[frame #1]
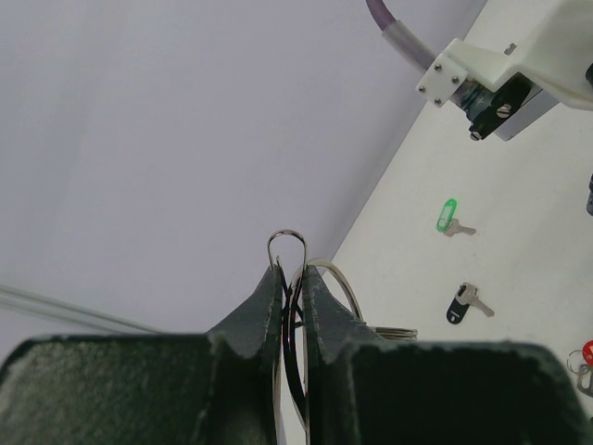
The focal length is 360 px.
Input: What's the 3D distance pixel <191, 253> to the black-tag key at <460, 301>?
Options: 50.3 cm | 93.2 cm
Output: 50.3 cm
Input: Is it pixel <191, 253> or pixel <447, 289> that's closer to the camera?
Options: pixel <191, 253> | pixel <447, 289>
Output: pixel <447, 289>
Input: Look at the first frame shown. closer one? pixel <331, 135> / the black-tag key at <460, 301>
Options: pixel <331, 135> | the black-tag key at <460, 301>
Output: the black-tag key at <460, 301>
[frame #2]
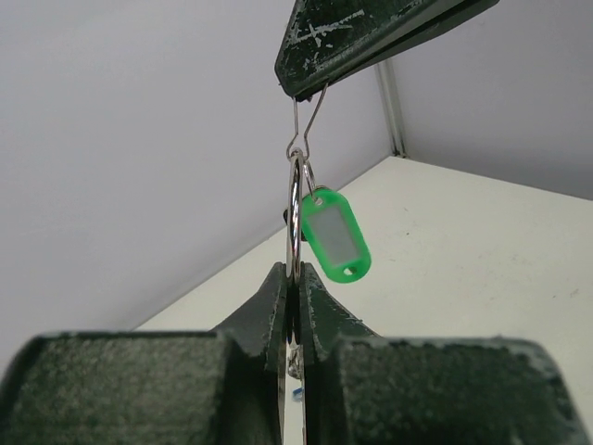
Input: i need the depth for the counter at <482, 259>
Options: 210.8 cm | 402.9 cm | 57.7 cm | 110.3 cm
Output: 57.7 cm
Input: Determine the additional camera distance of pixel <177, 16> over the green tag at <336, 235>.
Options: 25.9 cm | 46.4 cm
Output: 46.4 cm
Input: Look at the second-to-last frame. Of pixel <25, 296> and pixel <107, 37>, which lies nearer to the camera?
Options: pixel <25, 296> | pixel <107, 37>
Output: pixel <107, 37>
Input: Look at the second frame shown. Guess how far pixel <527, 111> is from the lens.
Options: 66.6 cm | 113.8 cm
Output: 66.6 cm
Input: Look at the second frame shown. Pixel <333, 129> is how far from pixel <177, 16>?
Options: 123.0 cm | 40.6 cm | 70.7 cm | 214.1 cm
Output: 40.6 cm
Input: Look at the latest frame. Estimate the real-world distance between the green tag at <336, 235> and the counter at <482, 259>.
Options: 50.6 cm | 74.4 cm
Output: 50.6 cm
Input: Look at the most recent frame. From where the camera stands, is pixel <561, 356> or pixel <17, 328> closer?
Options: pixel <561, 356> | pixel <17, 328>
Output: pixel <561, 356>
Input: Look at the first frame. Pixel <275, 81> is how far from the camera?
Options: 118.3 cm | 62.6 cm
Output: 62.6 cm
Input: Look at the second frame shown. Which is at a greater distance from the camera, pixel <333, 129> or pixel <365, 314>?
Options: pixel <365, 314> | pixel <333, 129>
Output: pixel <333, 129>
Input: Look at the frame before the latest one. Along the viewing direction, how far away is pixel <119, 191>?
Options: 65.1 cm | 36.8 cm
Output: 65.1 cm
